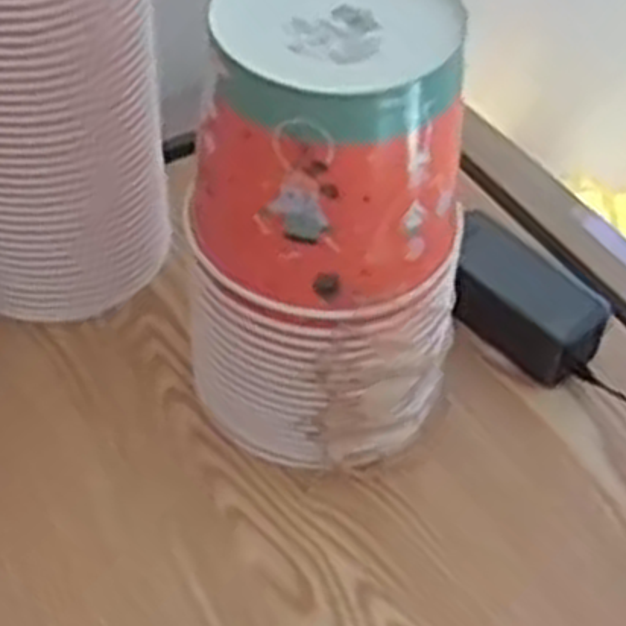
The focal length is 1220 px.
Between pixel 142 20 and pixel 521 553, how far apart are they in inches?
15.91

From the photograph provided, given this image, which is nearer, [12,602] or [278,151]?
[278,151]

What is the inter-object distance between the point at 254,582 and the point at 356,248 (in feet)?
0.688

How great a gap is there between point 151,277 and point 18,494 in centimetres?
20.5

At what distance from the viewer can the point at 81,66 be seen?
763 mm

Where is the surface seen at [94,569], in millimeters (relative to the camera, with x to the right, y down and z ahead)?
(-131, 154, 717)

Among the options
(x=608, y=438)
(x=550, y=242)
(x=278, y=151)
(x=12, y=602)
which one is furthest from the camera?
(x=550, y=242)

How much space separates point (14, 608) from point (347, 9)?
0.385 m

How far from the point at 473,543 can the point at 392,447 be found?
0.266 ft

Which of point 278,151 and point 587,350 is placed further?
point 587,350

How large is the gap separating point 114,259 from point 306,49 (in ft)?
0.964

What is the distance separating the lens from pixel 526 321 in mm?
817

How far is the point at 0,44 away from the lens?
0.734 metres

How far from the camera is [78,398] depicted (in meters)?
0.813

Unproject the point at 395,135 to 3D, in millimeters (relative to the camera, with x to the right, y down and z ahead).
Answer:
(41, -88, 625)

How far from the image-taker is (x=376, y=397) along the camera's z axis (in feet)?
2.375

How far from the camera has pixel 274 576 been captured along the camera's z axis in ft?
2.344

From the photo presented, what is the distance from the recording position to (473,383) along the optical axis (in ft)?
2.680

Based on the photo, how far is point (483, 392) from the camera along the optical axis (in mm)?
816

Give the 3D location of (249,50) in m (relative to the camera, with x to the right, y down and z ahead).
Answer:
(-0.031, -0.127, 0.609)

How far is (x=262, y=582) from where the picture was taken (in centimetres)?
71.2

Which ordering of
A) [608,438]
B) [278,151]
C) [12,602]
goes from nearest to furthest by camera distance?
[278,151], [12,602], [608,438]
